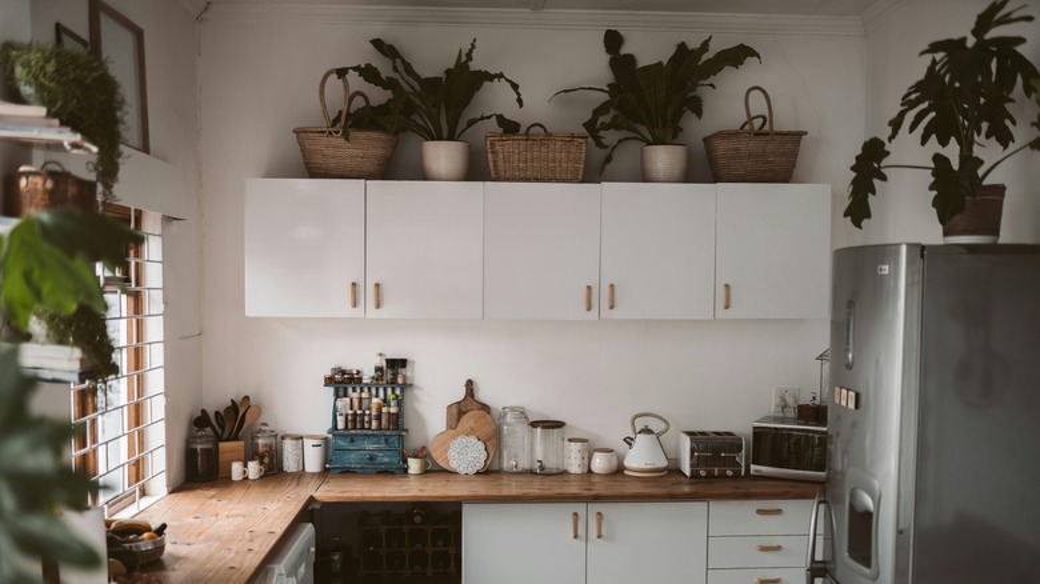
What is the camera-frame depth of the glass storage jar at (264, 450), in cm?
355.9
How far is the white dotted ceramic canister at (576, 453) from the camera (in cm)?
361.3
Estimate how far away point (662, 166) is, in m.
3.484
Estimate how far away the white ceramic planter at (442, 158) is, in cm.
343.2
